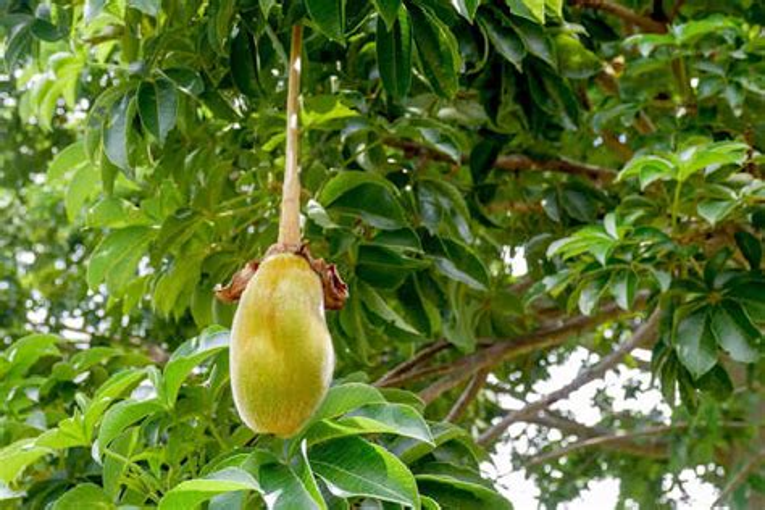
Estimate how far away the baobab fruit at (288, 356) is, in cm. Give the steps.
Edges: (282, 253), (281, 437)
Physical span ≈ 15.0 cm
Apparent span = sqrt((282 - 281)^2 + (437 - 253)^2) = 184 px
Focal length ≈ 1950 px
Distance = focal length * physical span / apparent span = 1950 * 15.0 / 184 = 159.0 cm
